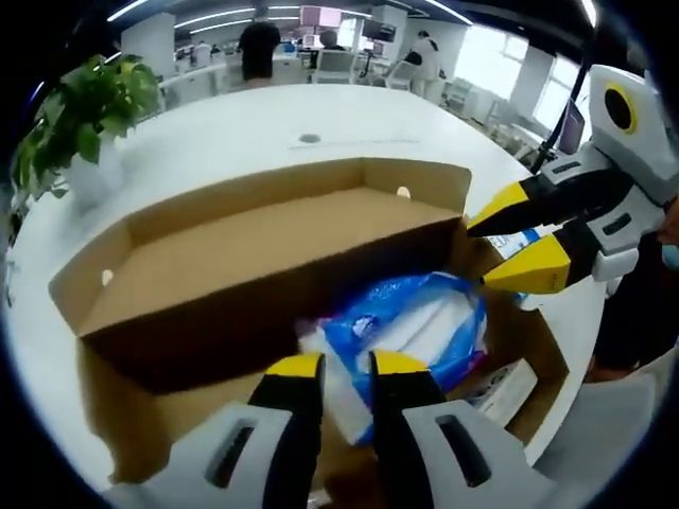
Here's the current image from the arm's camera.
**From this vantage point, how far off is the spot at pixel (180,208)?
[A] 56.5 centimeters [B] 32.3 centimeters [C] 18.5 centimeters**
C

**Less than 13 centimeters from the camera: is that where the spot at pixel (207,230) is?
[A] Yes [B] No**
B

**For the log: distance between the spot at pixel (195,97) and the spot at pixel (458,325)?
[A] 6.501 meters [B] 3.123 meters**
B

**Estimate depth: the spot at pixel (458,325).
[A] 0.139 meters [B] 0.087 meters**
A

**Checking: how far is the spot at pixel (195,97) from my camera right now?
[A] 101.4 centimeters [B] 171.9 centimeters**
B

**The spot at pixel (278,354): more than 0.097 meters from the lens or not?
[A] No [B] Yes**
B

